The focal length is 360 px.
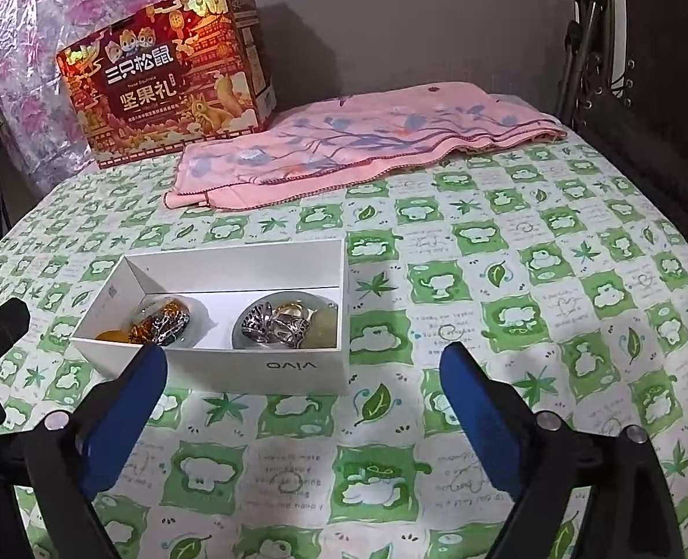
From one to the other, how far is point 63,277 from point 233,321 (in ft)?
0.798

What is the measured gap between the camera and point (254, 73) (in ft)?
1.697

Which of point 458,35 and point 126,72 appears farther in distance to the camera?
point 458,35

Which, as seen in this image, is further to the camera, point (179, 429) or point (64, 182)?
point (64, 182)

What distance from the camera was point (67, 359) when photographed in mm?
228

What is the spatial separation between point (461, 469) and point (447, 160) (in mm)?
347

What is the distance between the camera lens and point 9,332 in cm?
10.1

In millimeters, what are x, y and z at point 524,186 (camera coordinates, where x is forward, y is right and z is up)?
(342, 197, 95)

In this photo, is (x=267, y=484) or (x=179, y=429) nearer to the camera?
(x=267, y=484)

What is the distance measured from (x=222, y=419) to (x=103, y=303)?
132 mm

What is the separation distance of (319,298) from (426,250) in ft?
0.329

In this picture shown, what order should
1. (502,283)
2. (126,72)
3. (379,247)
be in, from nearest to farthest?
(502,283) → (379,247) → (126,72)

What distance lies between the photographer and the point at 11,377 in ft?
0.684

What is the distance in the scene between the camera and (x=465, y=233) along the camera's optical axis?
0.971ft

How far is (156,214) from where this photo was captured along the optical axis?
388mm

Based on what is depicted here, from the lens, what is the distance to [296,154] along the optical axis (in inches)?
17.18

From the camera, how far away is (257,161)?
1.424 ft

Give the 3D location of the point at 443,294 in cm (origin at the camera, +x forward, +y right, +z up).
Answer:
(25.0, 7.2, -1.1)

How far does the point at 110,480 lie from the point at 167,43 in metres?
0.620

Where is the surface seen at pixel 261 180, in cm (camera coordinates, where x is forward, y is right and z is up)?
(37.8, -9.1, 11.0)

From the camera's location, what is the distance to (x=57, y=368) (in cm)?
22.1

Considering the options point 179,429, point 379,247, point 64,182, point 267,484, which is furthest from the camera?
point 64,182

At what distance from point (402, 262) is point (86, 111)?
68.3 centimetres
